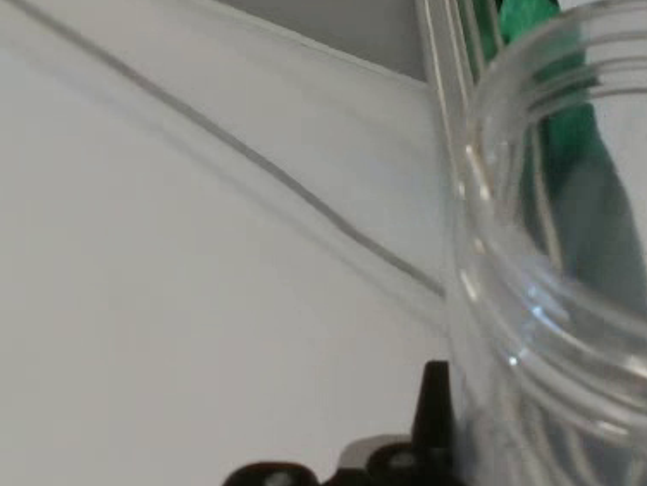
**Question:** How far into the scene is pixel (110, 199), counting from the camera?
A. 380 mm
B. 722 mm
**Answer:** B.

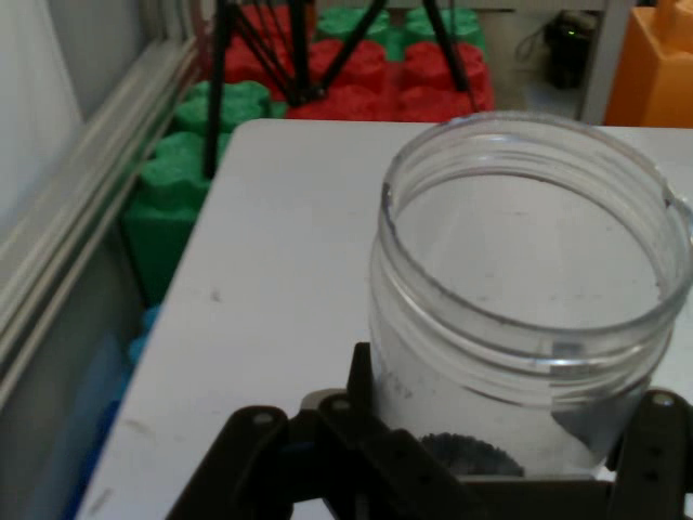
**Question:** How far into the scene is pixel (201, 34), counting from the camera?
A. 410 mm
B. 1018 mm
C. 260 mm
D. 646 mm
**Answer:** B.

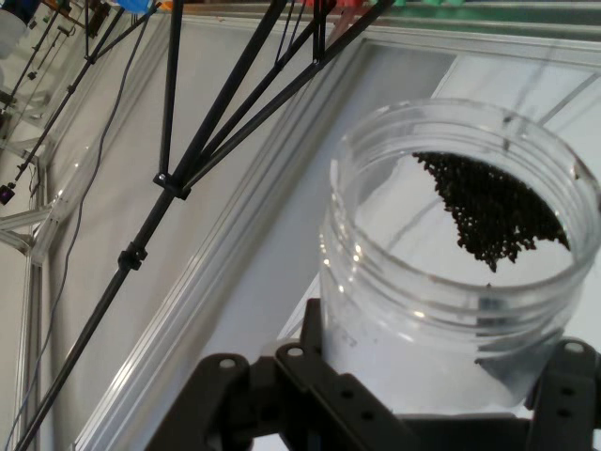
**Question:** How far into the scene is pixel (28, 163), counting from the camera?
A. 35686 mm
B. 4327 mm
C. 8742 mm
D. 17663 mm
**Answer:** B.

